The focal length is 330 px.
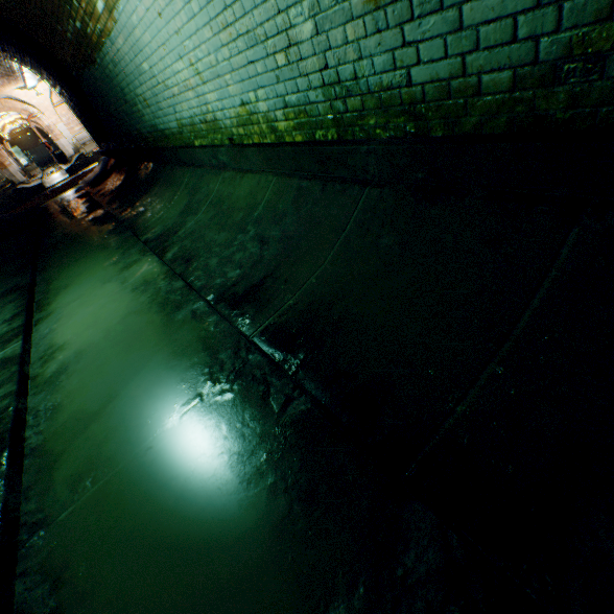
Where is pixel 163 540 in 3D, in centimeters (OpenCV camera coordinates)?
(-66, 107, 153)

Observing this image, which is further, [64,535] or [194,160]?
[194,160]

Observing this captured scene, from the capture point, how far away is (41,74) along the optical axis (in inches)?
443

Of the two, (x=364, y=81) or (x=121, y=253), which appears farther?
(x=121, y=253)

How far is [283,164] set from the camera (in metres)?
3.17

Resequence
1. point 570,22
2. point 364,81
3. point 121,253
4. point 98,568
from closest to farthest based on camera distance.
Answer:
point 570,22 < point 98,568 < point 364,81 < point 121,253

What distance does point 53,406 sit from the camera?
2647mm

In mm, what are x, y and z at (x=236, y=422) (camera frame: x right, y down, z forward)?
(-395, 645, 1871)

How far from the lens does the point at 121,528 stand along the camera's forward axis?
5.42 feet

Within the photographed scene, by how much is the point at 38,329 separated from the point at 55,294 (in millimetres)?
852

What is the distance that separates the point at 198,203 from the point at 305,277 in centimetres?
272

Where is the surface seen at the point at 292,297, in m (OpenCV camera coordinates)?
(-0.10, -0.07, 2.27)

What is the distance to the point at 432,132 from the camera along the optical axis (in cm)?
191

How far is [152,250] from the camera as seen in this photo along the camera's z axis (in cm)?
412

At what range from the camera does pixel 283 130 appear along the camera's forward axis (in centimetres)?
300

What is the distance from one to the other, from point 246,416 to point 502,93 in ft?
6.68

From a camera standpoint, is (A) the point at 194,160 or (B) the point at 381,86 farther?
(A) the point at 194,160

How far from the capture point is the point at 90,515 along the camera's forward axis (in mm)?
1777

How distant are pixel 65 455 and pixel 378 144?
2.88m

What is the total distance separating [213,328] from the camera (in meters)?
2.62

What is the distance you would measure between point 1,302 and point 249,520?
5.44 meters

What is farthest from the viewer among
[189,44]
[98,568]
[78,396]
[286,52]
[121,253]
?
[121,253]

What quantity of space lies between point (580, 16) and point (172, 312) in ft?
10.1
